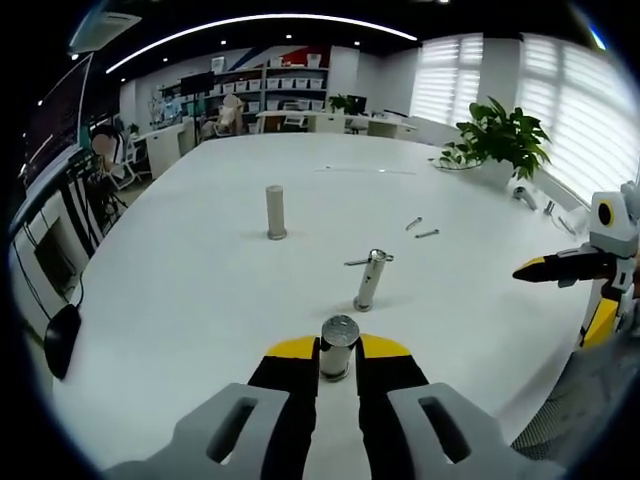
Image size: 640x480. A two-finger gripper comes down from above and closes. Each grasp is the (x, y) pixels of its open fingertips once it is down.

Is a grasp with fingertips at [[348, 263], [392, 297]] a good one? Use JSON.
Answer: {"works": true}

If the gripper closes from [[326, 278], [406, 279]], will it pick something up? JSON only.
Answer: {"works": true}

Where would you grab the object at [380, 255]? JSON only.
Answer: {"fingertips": [[330, 274], [405, 290]]}

